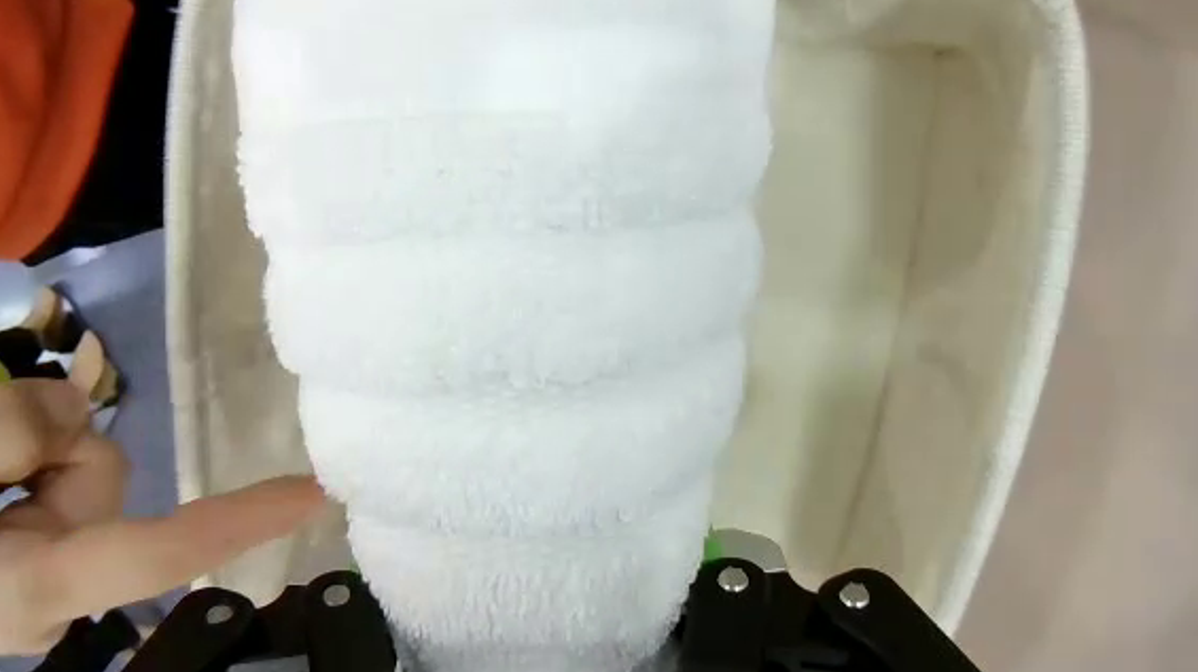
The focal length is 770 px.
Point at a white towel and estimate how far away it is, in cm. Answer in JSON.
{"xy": [512, 287], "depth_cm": 8.4}
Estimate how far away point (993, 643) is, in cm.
27.4
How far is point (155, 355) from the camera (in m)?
1.54
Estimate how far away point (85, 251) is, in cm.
154.9
